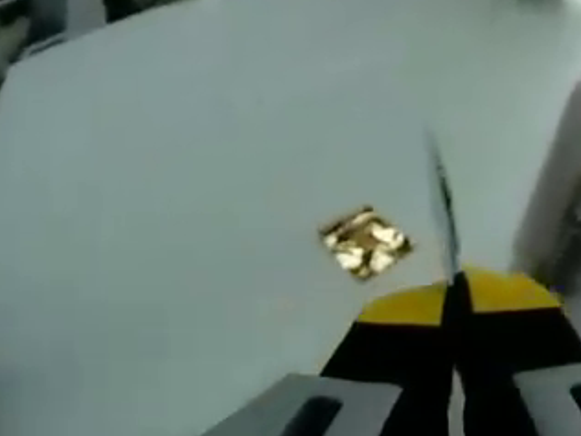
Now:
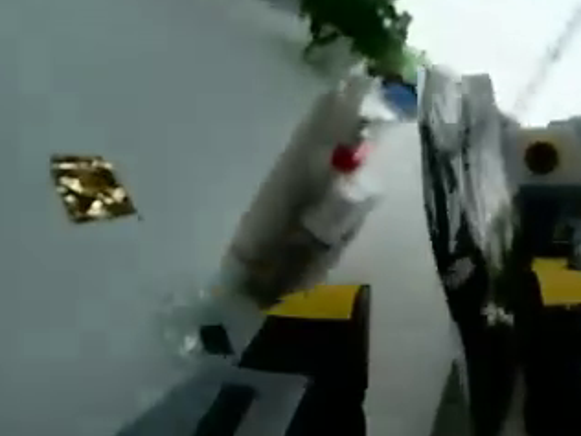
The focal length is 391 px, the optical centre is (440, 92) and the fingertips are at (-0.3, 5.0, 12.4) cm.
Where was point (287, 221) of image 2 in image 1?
[563, 216]
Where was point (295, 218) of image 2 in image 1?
[569, 211]
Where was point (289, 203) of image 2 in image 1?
[560, 203]
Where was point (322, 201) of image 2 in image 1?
out of view
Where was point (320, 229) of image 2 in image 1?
out of view
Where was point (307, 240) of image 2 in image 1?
out of view
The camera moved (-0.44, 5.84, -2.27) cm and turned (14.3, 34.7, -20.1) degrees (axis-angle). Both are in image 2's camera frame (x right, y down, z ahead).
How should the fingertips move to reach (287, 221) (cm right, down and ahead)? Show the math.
Match in image 1: (563, 216)
Lens distortion: significant, but it mostly cancels in the depth
With the camera's turn undone = (563, 216) rotated by (-14.3, -34.7, 20.1) degrees = (242, 339)
Disparity in y = 339 − 221 = 118 px
Pixels from centre = 339 − 92 = 247 px
Depth = (focal length × move down − pixels from centre × move ahead) ÷ disparity = (391 × 5.84 − 247 × (-2.27)) ÷ 118 = (2283.44 − (-560.69)) ÷ 118 = 2844.13 ÷ 118 = 24.1 cm
Right of the camera ≈ -10.4 cm
Down from the camera ≈ 8.8 cm
From the fingertips = (right, down, depth) − fingertips = (-10.4, 8.8, 24.1) − (-0.3, 5.0, 12.4) = (-10.1, 3.8, 11.7) cm
Between the fingers? no
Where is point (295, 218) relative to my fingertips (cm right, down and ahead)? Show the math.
Match in image 1: (569, 211)
Lens distortion: significant, but it mostly cancels in the depth
With the camera's turn undone = (569, 211) rotated by (-14.3, -34.7, 20.1) degrees = (252, 333)
Disparity in y = 333 − 218 = 115 px
Pixels from centre = 333 − 92 = 241 px
Depth = (focal length × move down − pixels from centre × move ahead) ÷ disparity = (391 × 5.84 − 241 × (-2.27)) ÷ 115 = (2283.44 − (-547.07)) ÷ 115 = 2830.51 ÷ 115 = 24.6 cm
Right of the camera ≈ -10.0 cm
Down from the camera ≈ 8.6 cm
From the fingertips = (right, down, depth) − fingertips = (-10.0, 8.6, 24.6) − (-0.3, 5.0, 12.4) = (-9.7, 3.6, 12.2) cm
Between the fingers? no
